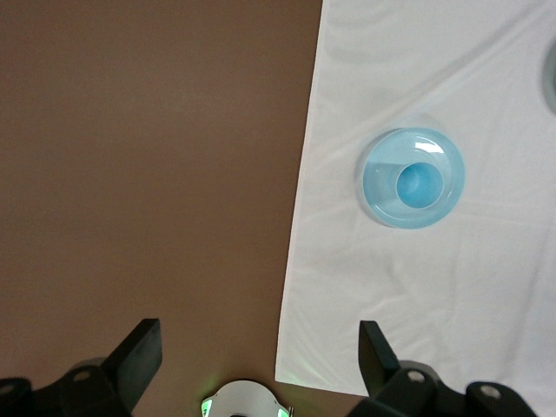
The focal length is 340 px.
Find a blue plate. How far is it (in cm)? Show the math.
Pixel: (413, 173)
Edge pixels: (363, 178), (464, 178)
Size in the image = 464 - 363 = 101 px
Physical size: about 18.1 cm
Distance = focal length * physical size / size in the image = 340 * 18.1 / 101 = 60.9 cm
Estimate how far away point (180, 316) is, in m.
0.69
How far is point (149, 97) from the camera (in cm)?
60.6
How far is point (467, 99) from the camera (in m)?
0.59
